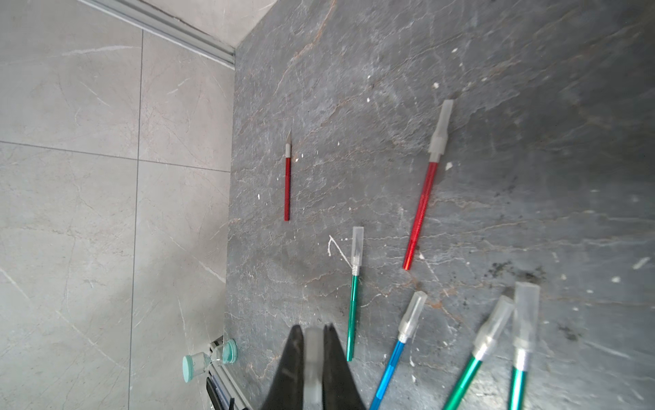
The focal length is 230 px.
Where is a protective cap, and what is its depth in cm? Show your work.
Location: (410, 319)
Edge pixels: (402, 342), (420, 291)
Size in pixels = sqrt((420 - 402)**2 + (342 - 291)**2) = 54 px
Physical size ~ 5.0 cm
Depth = focal length * physical size / size in pixels = 230 * 5.0 / 54 = 21.3 cm
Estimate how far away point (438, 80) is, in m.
0.202
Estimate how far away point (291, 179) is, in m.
0.362
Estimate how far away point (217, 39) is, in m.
0.565
